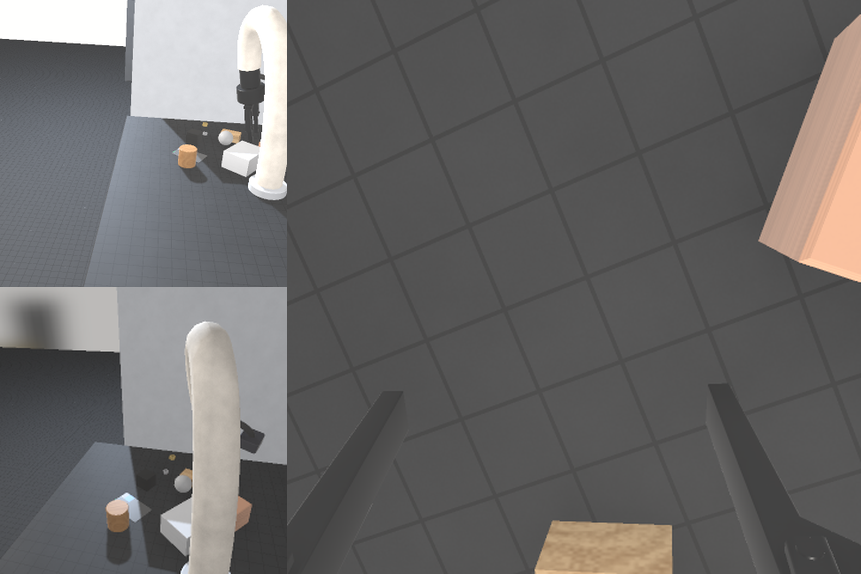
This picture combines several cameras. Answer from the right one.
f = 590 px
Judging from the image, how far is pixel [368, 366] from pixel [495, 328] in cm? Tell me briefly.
They're about 4.1cm apart.
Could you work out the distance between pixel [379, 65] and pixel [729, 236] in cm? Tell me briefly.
It comes to 10.6cm.
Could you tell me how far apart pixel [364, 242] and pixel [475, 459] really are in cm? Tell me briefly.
I get 7.2cm.
